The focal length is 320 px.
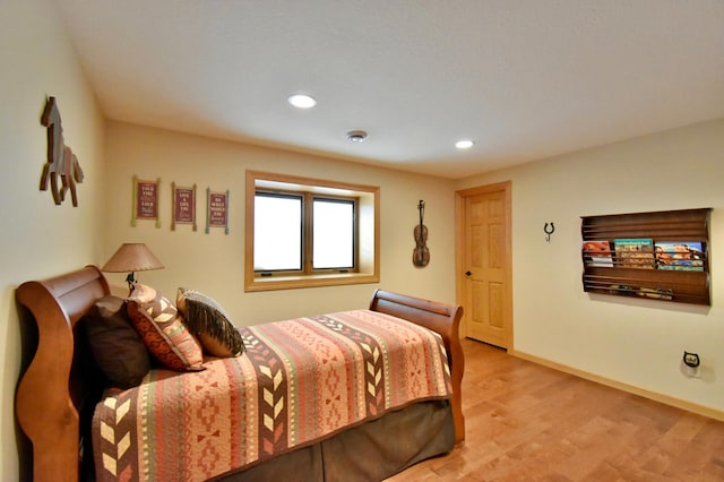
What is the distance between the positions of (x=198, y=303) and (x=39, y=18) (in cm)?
128

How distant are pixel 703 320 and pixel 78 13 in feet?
14.5

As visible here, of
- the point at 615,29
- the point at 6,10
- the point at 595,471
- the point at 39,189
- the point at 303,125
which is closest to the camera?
the point at 6,10

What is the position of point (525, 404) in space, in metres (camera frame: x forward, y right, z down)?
(2.64, 1.35, 1.35)

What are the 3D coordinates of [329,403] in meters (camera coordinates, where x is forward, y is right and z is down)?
(1.65, -0.17, 0.84)

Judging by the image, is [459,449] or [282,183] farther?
[282,183]

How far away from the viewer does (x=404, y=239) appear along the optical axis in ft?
13.6

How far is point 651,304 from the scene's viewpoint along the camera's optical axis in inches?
111

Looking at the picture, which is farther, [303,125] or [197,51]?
[303,125]

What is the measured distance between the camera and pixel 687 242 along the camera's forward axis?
258 centimetres

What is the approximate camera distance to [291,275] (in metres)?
3.66

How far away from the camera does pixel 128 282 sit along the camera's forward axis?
2447mm

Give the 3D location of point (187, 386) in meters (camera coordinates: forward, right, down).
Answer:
(1.35, -0.74, 0.62)

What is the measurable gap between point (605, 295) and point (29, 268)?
4075 millimetres

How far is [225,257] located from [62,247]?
1467 millimetres

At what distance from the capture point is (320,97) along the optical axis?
2137 mm

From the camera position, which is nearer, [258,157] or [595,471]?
[595,471]

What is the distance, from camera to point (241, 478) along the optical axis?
1.41 metres

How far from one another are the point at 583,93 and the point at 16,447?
3.17m

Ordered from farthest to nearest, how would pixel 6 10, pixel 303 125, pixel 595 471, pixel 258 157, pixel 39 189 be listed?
pixel 258 157 → pixel 303 125 → pixel 595 471 → pixel 39 189 → pixel 6 10

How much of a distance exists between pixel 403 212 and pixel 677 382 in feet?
9.81

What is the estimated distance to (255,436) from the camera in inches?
55.9

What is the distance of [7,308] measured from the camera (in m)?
0.97
